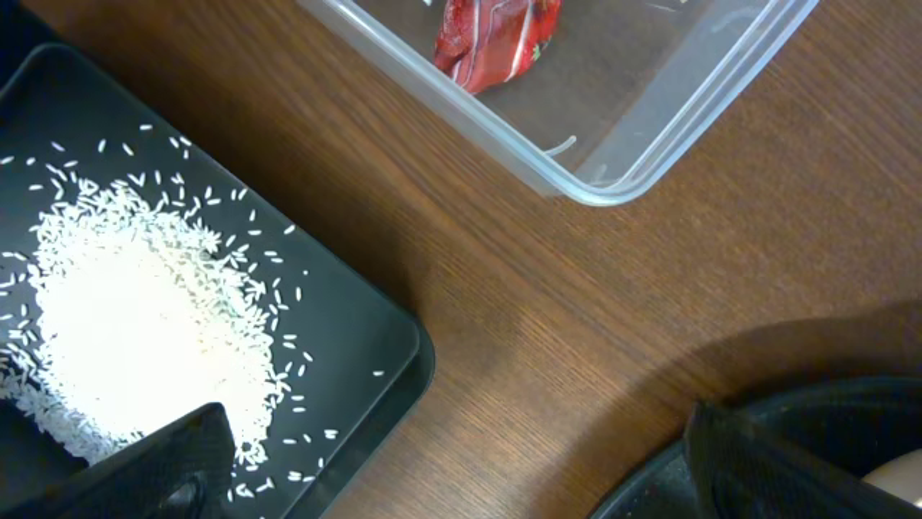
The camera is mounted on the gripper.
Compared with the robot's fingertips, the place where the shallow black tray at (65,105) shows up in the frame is higher.
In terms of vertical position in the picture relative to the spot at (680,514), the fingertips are further up.
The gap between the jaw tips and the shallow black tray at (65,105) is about 0.269 m.
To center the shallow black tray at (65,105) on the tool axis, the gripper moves 0.201 m to the left and 0.039 m up.
